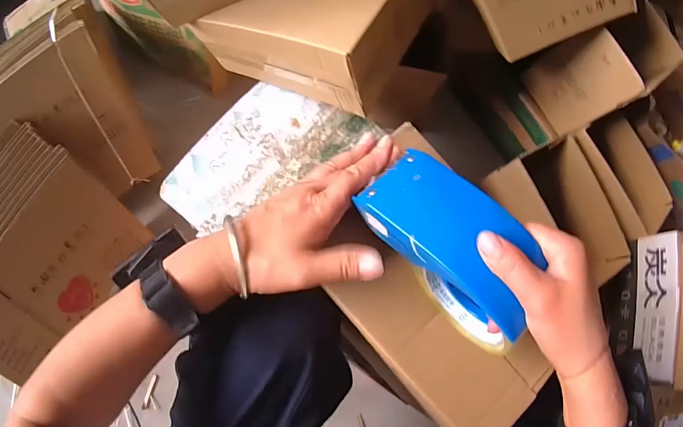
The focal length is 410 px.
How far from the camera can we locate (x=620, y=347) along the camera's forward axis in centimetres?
62.9

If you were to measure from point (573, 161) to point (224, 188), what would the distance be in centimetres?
60.7

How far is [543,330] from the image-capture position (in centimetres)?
22.6

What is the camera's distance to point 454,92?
87.9cm

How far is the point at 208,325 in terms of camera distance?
0.32m

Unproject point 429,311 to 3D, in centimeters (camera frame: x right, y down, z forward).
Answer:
(7.3, 8.0, 32.7)

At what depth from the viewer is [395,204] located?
0.894ft

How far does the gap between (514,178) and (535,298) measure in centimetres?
48.7

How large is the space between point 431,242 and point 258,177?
0.39 metres

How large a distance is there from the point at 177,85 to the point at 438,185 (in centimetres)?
73.0

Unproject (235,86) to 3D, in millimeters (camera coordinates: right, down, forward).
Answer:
(-227, -281, 844)

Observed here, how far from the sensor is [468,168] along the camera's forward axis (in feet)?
2.95

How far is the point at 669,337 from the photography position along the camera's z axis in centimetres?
51.9

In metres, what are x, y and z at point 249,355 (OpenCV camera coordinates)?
(-0.071, 0.107, 0.294)

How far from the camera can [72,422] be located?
22.2cm

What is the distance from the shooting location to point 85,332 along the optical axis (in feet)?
0.79
